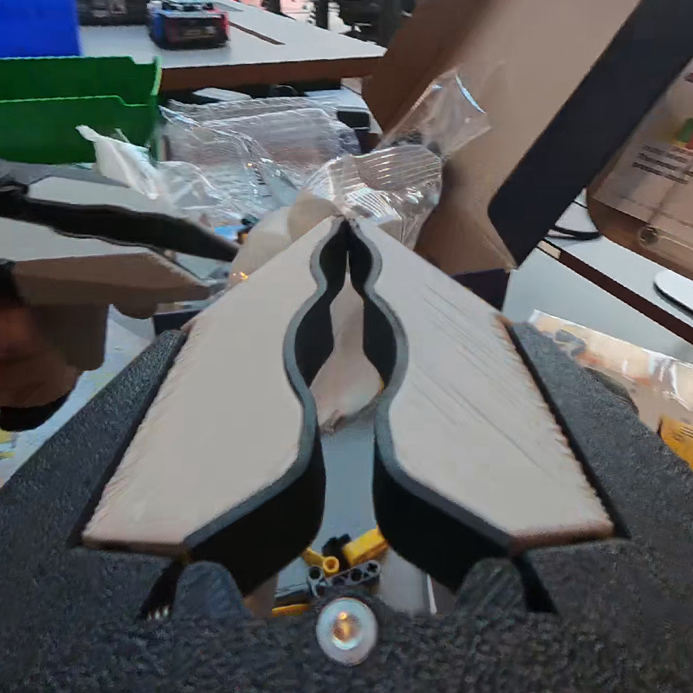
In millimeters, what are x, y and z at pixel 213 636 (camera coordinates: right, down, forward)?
(-12, 26, 55)

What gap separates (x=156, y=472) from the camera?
7.4 cm

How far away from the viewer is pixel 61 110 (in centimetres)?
50.8

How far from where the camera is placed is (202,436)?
0.256 feet

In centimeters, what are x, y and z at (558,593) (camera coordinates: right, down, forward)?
(2.2, 2.5, 6.2)

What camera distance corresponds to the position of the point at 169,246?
21.8 cm

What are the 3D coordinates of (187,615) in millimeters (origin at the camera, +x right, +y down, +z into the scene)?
(-16, 26, 60)

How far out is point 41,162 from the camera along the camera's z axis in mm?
542

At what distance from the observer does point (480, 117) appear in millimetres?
381

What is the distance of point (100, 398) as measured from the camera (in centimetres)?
8.4

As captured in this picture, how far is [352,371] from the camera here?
0.657 feet

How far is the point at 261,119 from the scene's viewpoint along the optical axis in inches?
21.35
